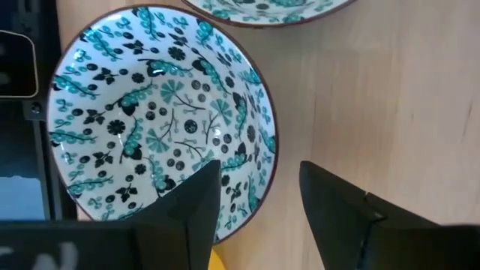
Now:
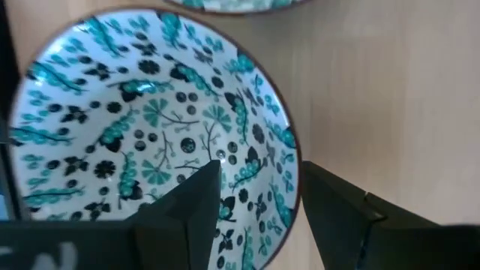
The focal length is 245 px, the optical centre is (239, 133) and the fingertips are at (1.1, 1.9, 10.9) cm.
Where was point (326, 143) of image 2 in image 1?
[326, 142]
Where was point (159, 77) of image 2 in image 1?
[182, 64]
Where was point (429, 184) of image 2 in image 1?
[416, 184]
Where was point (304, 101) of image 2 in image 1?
[309, 102]
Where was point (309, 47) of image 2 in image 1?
[316, 55]
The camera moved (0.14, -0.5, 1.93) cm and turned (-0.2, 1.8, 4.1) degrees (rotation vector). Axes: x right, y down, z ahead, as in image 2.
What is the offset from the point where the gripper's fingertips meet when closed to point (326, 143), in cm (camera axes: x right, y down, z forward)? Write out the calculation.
Same point in image 1: (326, 142)
Lens distortion: small
With the camera's turn undone = (326, 142) rotated by (0.2, -1.8, -4.1) degrees = (318, 135)
Disparity in x = 318 - 326 = -8 px, too small to triangulate
Depth ≈ 13.6 cm
Right of the camera = (x - centre x) · depth / focal length = (326 - 239) · 13.6 / 245 = 4.8 cm
Down from the camera = (y - centre y) · depth / focal length = (143 - 133) · 13.6 / 245 = 0.6 cm
Offset = (right, down, depth) - fingertips = (4.8, 0.6, 13.6) - (1.1, 1.9, 10.9) = (3.7, -1.3, 2.7) cm
Would closing now pinch that exact spot? no
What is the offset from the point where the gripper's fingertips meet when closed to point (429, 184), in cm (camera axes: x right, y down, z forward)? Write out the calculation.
Same point in image 1: (416, 184)
Lens distortion: small
With the camera's turn undone = (416, 184) rotated by (0.2, -1.8, -4.1) degrees = (408, 170)
Disparity in x = 408 - 429 = -21 px
Pixels from centre = 408 - 239 = 169 px
Depth = (focal length · move right - pixels from centre · move ahead) / disparity = (245 · 0.14 - 169 · 1.93) / (-21) = (34.3 - 326.17) / (-21) = -291.87 / (-21) = 13.9 cm
Right of the camera = (x - centre x) · depth / focal length = (429 - 239) · 13.9 / 245 = 10.8 cm
Down from the camera = (y - centre y) · depth / focal length = (184 - 133) · 13.9 / 245 = 2.9 cm
Offset = (right, down, depth) - fingertips = (10.8, 2.9, 13.9) - (1.1, 1.9, 10.9) = (9.7, 1.0, 3.0) cm
Would closing now pinch that exact spot? no
